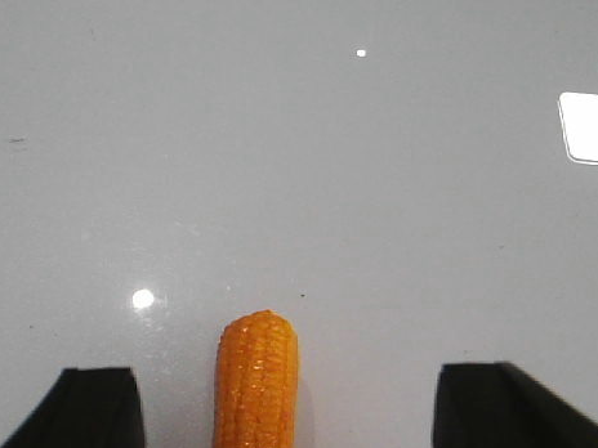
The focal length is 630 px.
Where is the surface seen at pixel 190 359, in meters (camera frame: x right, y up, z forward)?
(-0.063, -0.079, 0.364)

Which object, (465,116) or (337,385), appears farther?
(465,116)

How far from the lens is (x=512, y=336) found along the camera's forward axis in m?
0.38

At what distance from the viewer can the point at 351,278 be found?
40.2 cm

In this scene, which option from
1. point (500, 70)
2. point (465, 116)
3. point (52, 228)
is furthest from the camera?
point (500, 70)

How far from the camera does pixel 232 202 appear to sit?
43.5cm

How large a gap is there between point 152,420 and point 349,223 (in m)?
0.18

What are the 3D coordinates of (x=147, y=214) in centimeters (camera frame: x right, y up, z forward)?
(-10.2, 0.7, 42.6)

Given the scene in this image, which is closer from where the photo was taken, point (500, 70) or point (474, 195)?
point (474, 195)

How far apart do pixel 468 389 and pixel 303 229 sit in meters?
0.33

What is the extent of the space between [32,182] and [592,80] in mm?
440

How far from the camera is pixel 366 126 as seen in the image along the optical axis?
0.49 meters

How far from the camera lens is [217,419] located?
310mm

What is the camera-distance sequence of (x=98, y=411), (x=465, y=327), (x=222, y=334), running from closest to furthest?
(x=98, y=411) < (x=222, y=334) < (x=465, y=327)

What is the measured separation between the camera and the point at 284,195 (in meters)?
0.44

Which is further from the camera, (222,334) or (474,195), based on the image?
(474,195)

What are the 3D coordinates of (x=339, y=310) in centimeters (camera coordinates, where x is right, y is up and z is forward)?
(2.5, -5.3, 38.8)

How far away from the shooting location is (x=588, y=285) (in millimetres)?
408

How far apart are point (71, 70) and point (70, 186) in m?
0.12

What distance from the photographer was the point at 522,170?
1.527ft

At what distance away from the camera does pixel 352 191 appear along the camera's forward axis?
1.464 feet

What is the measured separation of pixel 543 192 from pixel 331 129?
15.6 cm

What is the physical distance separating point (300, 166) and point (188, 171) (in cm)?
8.0
